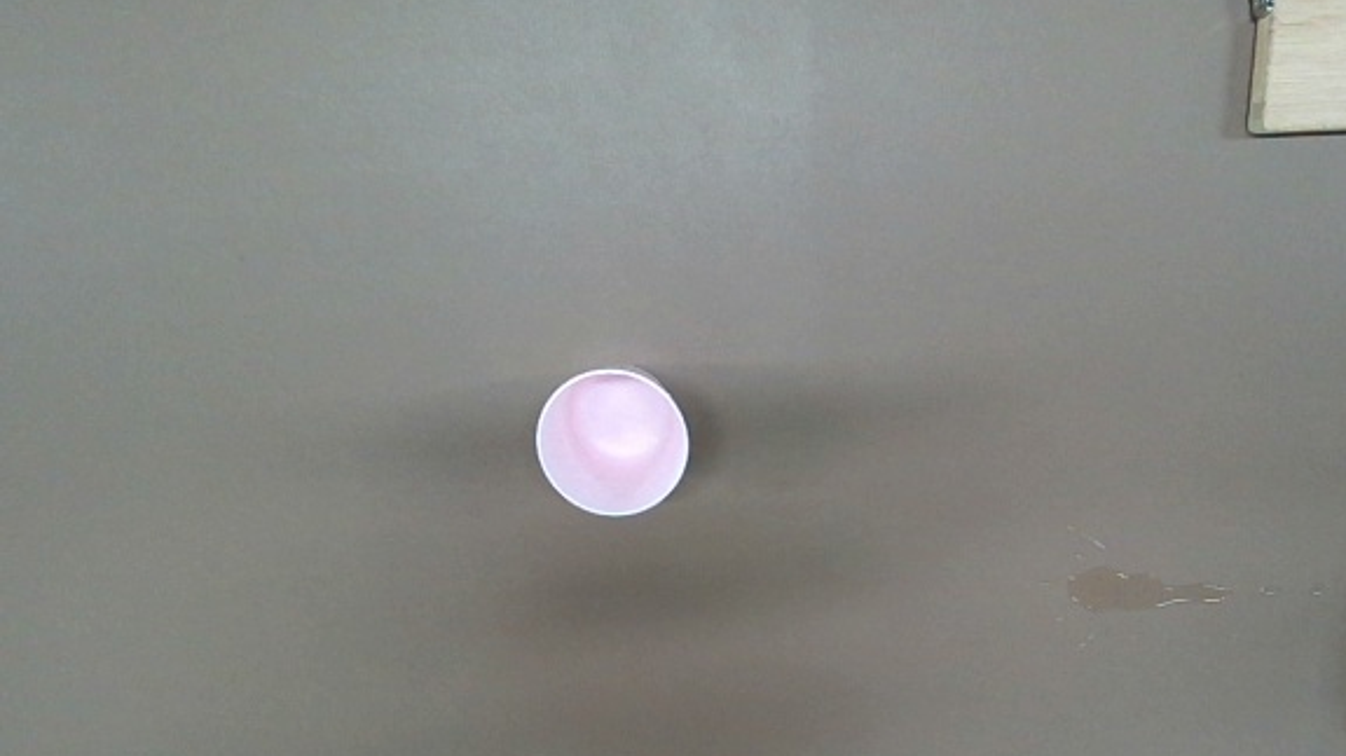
<question>The pink cup seen at (612,429) — how wide is it in reality?</question>
<answer>83 mm</answer>
<question>How far is it from the small spill stain seen at (1106,588) over to the wooden cutting board seen at (1340,62)?</question>
<answer>333 mm</answer>
<question>Say the depth of the pink cup seen at (612,429).</question>
<answer>534 mm</answer>
